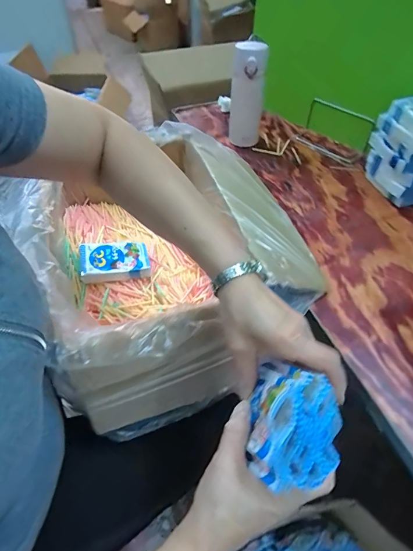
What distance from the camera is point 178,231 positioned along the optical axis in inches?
13.51

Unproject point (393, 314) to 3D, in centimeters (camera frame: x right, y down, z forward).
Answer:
(26.6, 5.5, 47.9)

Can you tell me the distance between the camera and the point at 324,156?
0.748m

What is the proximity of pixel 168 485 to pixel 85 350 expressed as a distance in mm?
239

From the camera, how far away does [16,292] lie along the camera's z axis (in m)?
0.257

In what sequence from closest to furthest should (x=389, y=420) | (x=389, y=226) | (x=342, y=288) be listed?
(x=389, y=420) < (x=342, y=288) < (x=389, y=226)

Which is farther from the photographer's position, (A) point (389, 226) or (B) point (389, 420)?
(A) point (389, 226)

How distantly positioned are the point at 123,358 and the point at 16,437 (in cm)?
14.5

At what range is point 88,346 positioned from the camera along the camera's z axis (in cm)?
36.8

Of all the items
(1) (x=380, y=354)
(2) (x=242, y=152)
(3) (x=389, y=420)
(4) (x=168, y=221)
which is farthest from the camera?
(2) (x=242, y=152)

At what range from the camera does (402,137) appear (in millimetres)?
568

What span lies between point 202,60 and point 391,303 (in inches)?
45.81

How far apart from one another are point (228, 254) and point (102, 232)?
37.7cm

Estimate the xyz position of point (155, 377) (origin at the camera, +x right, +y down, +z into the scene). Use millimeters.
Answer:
(-62, 121, 403)

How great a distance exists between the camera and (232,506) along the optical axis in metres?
0.272

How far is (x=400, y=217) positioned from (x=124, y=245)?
1.633 feet

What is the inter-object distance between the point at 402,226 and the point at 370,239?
0.077 meters

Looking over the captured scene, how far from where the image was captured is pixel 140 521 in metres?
0.431

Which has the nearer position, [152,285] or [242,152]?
[152,285]

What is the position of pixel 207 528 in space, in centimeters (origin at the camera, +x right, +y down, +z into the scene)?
(0.1, 20.0, 26.7)

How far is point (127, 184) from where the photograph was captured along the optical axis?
0.346 m

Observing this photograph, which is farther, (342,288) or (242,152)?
(242,152)

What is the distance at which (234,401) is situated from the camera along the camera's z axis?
503mm
